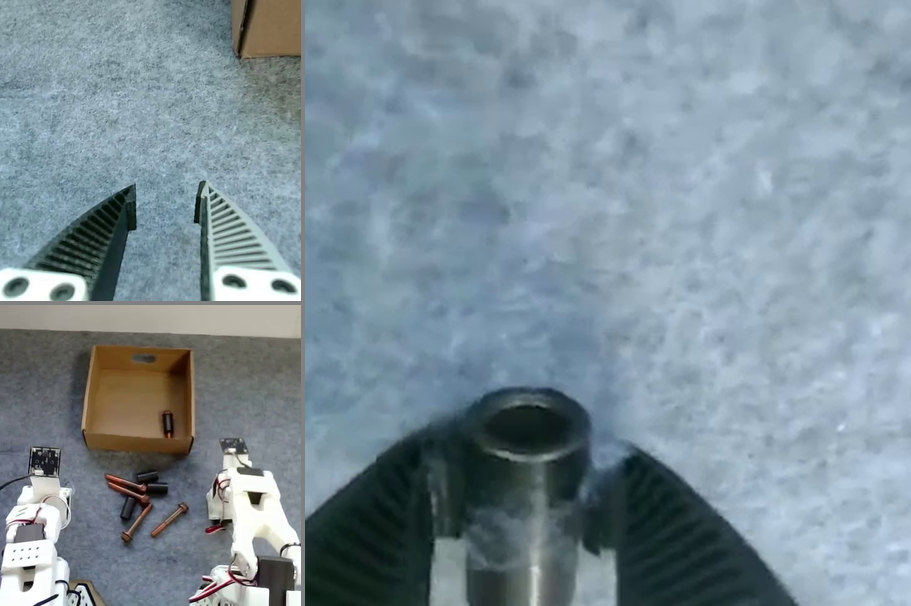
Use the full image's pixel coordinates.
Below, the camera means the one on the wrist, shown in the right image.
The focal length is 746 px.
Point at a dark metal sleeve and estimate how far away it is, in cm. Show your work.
Pixel: (524, 528)
Edges: (467, 507), (580, 514)
Size in the image = √((580 - 467)² + (514 - 507)²) = 113 px
Real size ≈ 1.7 cm
Distance from the camera = focal length × real size / size in the image = 746 × 1.7 / 113 = 11.2 cm
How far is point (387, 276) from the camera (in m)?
0.110
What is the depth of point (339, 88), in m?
0.098
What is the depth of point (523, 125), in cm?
10.0
